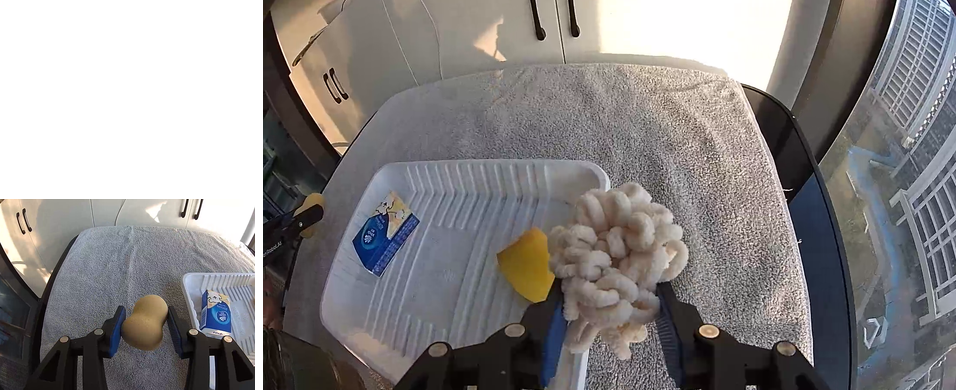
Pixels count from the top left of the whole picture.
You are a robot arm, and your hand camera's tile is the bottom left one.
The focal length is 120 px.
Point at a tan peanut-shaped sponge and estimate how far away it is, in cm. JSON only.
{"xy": [145, 322], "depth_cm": 8.9}
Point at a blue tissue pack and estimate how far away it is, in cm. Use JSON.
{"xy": [216, 316], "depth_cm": 15.0}
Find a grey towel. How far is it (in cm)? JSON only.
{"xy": [127, 264], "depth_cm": 24.2}
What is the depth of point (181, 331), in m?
0.077
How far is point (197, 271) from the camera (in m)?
0.249
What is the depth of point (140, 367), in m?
0.126
